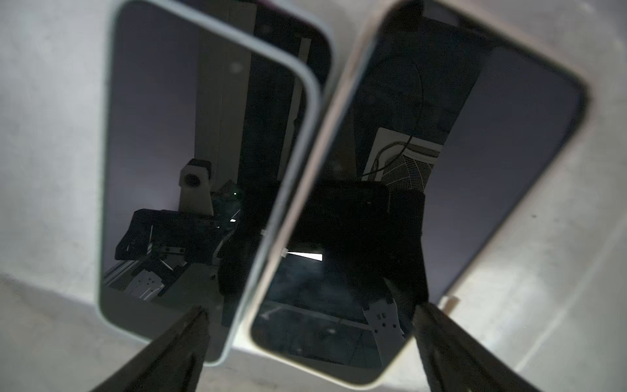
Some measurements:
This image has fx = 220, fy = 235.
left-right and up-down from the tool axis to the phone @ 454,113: Right by 54mm; up by 76mm.
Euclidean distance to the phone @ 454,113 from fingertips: 96mm.
